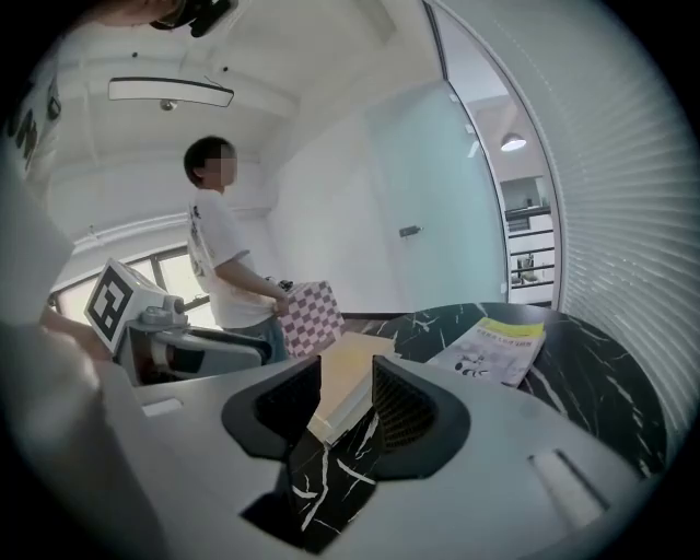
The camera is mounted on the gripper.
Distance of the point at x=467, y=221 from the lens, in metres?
1.195 m.
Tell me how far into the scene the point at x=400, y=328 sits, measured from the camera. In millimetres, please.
532 mm.
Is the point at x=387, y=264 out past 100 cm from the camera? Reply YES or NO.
YES.
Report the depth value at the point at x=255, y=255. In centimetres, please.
257.5 cm.
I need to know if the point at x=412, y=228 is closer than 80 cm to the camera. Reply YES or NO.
NO.
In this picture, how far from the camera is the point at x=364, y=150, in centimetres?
146.9 cm.
